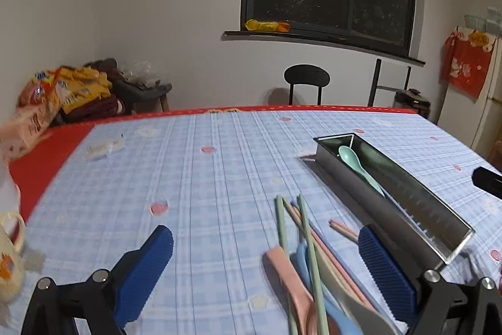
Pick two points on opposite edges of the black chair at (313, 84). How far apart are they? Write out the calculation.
True size ≈ 21.0 cm
Edge pixels: (289, 85), (328, 84)
Apparent size = √((328 - 289)² + (85 - 84)²) = 39 px
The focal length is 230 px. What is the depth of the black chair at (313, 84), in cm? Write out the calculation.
Depth = focal length × true size / apparent size = 230 × 21.0 / 39 = 123.8 cm
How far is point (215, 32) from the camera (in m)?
1.09
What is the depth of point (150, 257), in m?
0.08
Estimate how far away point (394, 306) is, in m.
0.06
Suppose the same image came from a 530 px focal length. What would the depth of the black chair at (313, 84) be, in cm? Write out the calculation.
Depth = focal length × true size / apparent size = 530 × 21.0 / 39 = 285.4 cm
